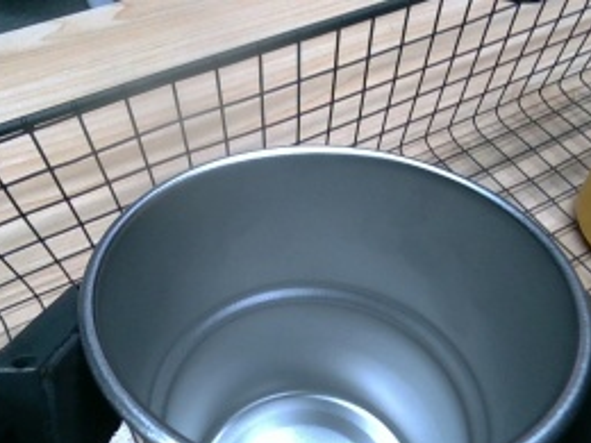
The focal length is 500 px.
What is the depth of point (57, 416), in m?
0.067
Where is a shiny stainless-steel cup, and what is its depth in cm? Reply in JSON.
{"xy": [337, 330], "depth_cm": 12.7}
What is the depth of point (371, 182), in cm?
9.7
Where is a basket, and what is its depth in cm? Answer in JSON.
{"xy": [473, 119], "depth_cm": 22.4}
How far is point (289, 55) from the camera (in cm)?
25.0
